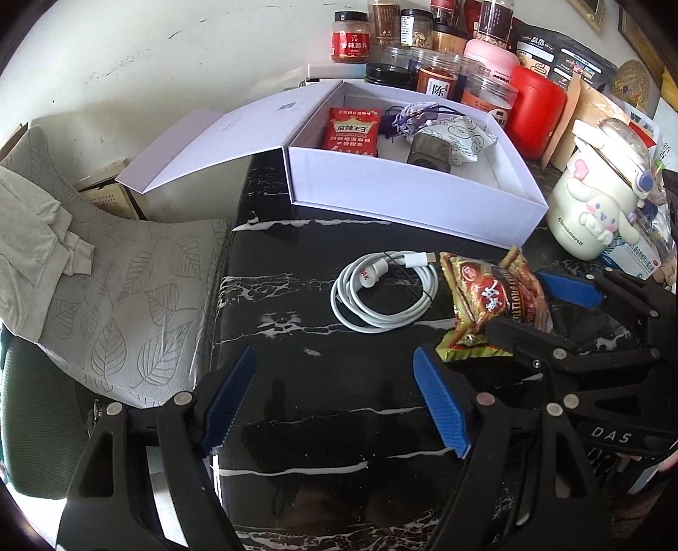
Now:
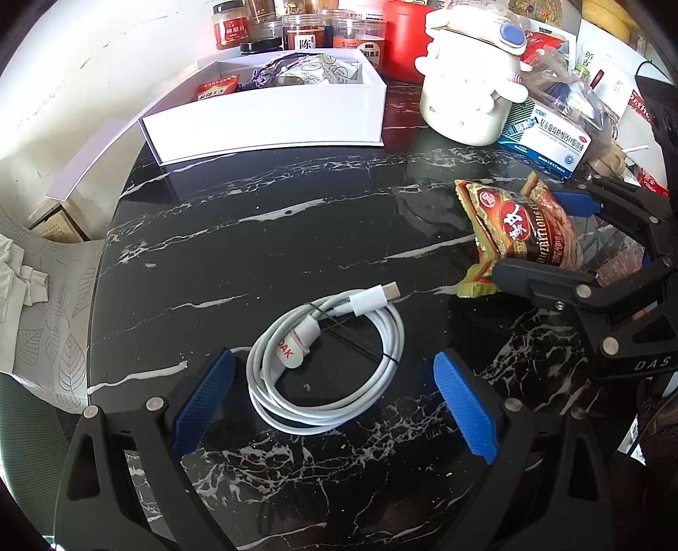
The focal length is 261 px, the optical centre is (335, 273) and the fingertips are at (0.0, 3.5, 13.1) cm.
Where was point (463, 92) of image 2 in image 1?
[594, 222]
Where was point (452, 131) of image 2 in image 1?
[571, 246]
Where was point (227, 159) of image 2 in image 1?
[381, 227]
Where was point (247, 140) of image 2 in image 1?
[407, 215]
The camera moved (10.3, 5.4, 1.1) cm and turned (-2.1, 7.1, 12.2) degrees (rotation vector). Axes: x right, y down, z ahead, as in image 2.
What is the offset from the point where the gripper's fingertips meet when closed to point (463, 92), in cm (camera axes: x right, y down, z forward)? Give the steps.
In image 1: (594, 222)
Lens distortion: too large to triangulate
Depth by eye ≈ 16.4 cm
Right of the camera ≈ 11.1 cm
Down from the camera ≈ -15.6 cm
From the fingertips = (right, down, depth) − fingertips = (11.1, -15.6, 16.4) − (0.0, 3.5, 13.1) = (11.1, -19.1, 3.3) cm
Would closing now pinch that exact spot? no
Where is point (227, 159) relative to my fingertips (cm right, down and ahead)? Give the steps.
In image 1: (381, 227)
Lens distortion: too large to triangulate
Depth by eye ≈ 20.9 cm
Right of the camera ≈ -9.9 cm
Down from the camera ≈ -10.4 cm
From the fingertips = (right, down, depth) − fingertips = (-9.9, -10.4, 20.9) − (0.0, 3.5, 13.1) = (-9.9, -13.9, 7.8) cm
Would closing now pinch that exact spot? no
